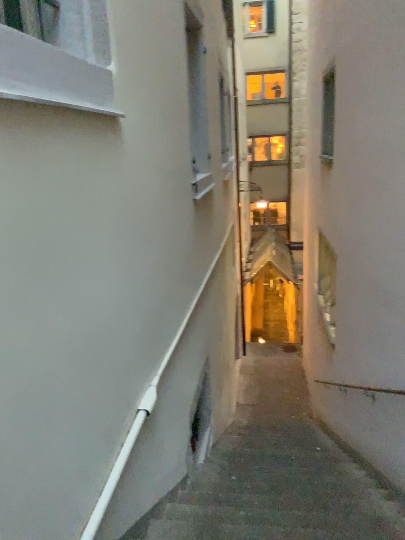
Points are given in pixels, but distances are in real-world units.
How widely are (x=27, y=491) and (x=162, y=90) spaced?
2.62 meters

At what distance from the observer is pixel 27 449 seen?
1.34 m

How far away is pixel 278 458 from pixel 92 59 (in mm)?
3806

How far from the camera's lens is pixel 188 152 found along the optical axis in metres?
4.21

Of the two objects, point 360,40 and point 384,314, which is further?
point 360,40

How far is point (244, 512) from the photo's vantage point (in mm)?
2902

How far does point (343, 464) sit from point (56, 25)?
4126 mm

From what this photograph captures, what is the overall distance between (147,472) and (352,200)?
10.2ft

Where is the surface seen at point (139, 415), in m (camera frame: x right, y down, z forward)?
(-0.34, 0.84, 2.47)

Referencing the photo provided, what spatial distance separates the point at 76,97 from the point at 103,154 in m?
0.35

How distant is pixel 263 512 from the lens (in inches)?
114

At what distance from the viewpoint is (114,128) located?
6.95ft

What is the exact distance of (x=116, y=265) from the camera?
214 cm

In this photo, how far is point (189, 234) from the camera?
4188mm

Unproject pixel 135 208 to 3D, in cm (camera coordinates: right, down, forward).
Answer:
(-36, -30, 243)

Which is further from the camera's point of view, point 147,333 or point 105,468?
point 147,333

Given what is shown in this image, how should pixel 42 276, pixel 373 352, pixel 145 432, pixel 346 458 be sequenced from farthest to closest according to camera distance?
pixel 346 458, pixel 373 352, pixel 145 432, pixel 42 276

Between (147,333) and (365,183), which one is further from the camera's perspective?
(365,183)

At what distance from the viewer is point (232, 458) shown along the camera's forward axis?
4.30 metres

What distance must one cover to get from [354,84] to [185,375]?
3.11 meters

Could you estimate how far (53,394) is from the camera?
1.50m

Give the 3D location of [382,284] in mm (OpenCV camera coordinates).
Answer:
(1499, 172, 3725)

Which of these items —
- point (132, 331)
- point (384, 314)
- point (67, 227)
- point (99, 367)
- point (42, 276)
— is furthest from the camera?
point (384, 314)
